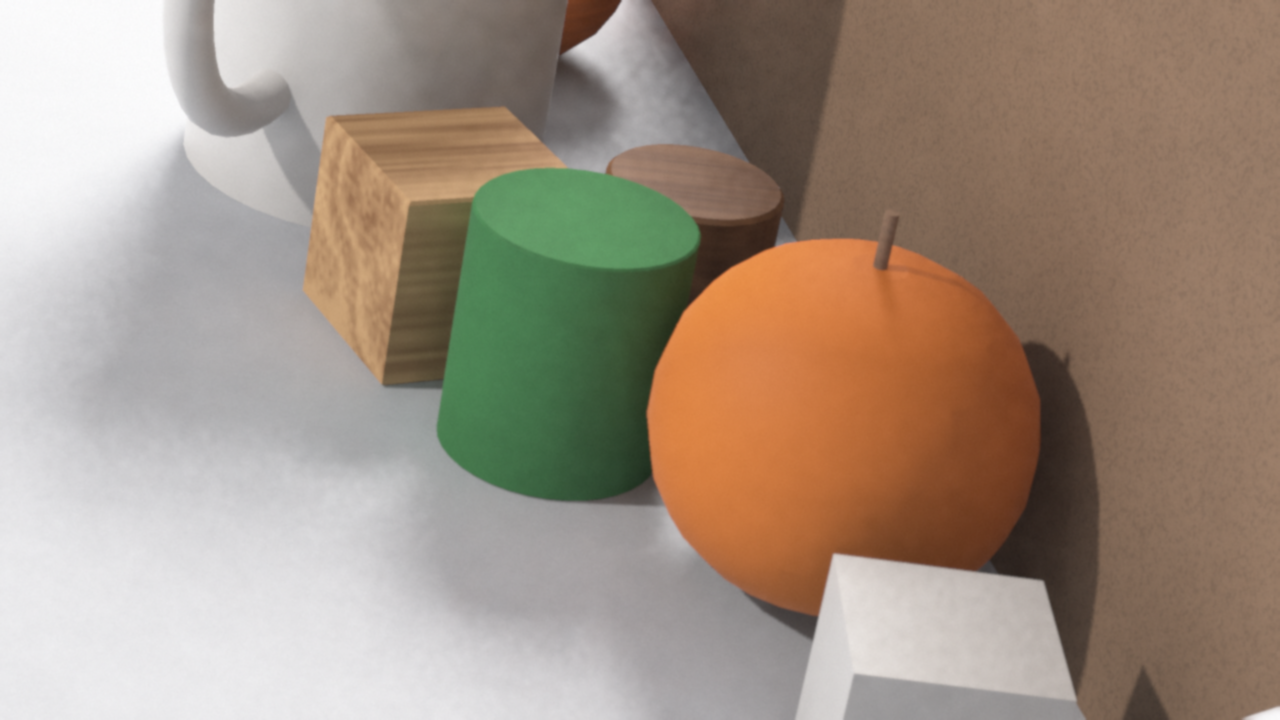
sensor-to-cylinder at column 563, row 331 distance:
55.3 centimeters
point column 893, row 609–the cylinder at column 563, row 331 distance:
9.4 centimeters
point column 893, row 609 depth from viewpoint:
48.8 centimeters
distance camera to point column 486, row 431:
56.6 centimeters
distance from camera to point column 510, row 610:
53.4 centimeters
